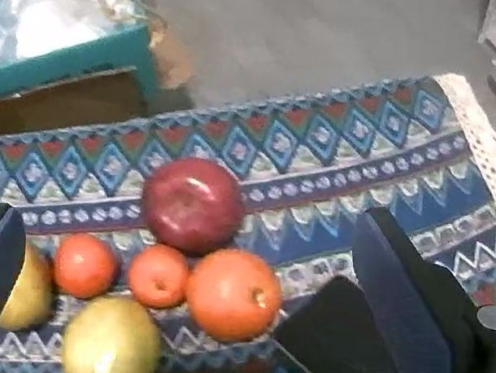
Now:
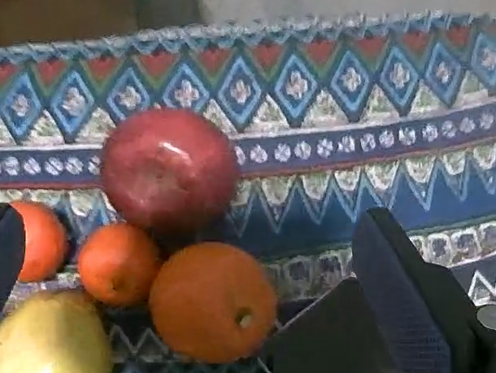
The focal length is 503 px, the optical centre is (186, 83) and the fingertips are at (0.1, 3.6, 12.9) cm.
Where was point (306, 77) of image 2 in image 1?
[288, 136]
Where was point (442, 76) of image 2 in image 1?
[393, 126]
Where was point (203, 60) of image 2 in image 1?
[209, 130]
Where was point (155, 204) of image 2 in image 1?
[185, 226]
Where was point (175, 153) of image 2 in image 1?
[198, 186]
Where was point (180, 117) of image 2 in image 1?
[200, 163]
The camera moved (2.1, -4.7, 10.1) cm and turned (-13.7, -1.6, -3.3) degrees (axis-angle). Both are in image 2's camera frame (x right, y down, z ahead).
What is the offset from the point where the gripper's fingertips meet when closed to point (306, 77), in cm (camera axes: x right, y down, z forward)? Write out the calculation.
Match in image 1: (288, 136)
Lens distortion: small
Without the rotation = (288, 136) rotated by (13.7, 1.6, 3.3) degrees = (303, 21)
Disparity in y = 21 - 77 = -56 px
Pixels from centre = 21 - 83 = -62 px
Depth = (focal length * move down - pixels from centre * move ahead) / disparity = (503 * (-4.7) - (-62) * 10.1) / (-56) = (-2364.1 - (-626.2)) / (-56) = -1737.9 / (-56) = 31.0 cm
Right of the camera = (x - centre x) * depth / focal length = (306 - 186) * 31.0 / 503 = 7.4 cm
Down from the camera = (y - centre y) * depth / focal length = (77 - 83) * 31.0 / 503 = -0.4 cm
Offset = (right, down, depth) - fingertips = (7.4, -0.4, 31.0) - (0.1, 3.6, 12.9) = (7.3, -4.0, 18.1) cm
Between the fingers? no
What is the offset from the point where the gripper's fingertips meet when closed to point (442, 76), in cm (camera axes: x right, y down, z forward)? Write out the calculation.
Match in image 1: (393, 126)
Lens distortion: too large to triangulate
Depth by eye ≈ 31.4 cm
Right of the camera ≈ 17.6 cm
Down from the camera ≈ -0.5 cm
Offset = (right, down, depth) - fingertips = (17.6, -0.5, 31.4) - (0.1, 3.6, 12.9) = (17.5, -4.1, 18.5) cm
Between the fingers? no
